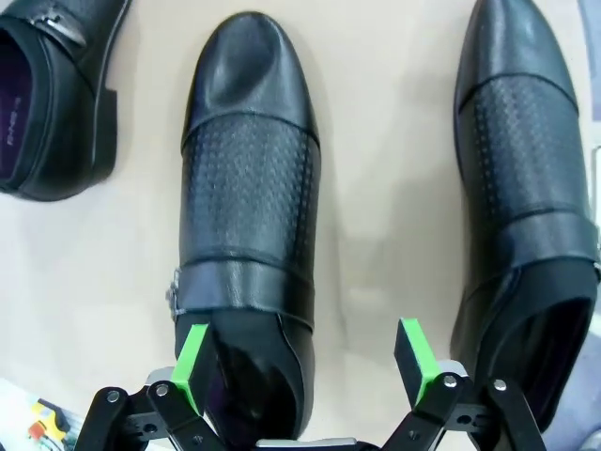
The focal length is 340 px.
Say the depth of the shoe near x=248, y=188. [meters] About 0.165 m.
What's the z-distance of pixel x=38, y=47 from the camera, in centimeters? Looks like 14.0 cm.
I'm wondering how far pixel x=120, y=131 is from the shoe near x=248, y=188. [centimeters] It comes to 13.6 cm.
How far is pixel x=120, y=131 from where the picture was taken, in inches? Approximately 8.8 in.
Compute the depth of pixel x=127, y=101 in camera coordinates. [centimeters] 21.8 cm.
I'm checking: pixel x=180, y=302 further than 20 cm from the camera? No.
